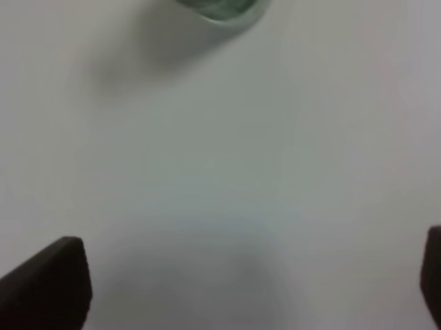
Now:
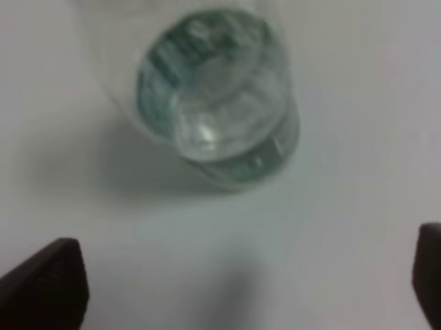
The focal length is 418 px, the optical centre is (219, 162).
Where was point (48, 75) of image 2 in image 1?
[98, 15]
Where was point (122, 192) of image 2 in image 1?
[183, 77]
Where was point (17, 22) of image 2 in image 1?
out of view
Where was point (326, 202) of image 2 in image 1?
[329, 19]
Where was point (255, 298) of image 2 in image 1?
[298, 109]
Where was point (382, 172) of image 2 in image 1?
out of view
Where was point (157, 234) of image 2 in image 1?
[217, 95]
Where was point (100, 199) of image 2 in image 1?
[170, 87]
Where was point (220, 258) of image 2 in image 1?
[265, 93]
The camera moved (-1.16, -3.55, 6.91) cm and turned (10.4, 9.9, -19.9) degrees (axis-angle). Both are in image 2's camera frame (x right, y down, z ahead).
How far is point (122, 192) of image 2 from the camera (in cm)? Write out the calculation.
Match in image 1: (183, 77)
Lens distortion: small
Corrected for the turn = (183, 77) rotated by (-10.4, -9.9, 19.9) degrees = (130, 132)
Disparity in y = 132 - 192 = -60 px
Pixels from centre = 132 - 162 = -30 px
Depth = (focal length * move down - pixels from centre * move ahead) / disparity = (418 * (-3.55) - (-30) * 6.91) / (-60) = (-1483.9 - (-207.3)) / (-60) = -1276.6 / (-60) = 21.3 cm
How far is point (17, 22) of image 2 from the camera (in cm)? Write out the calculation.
Match in image 1: out of view, so can't triangulate
Estimated depth ~ 25.3 cm
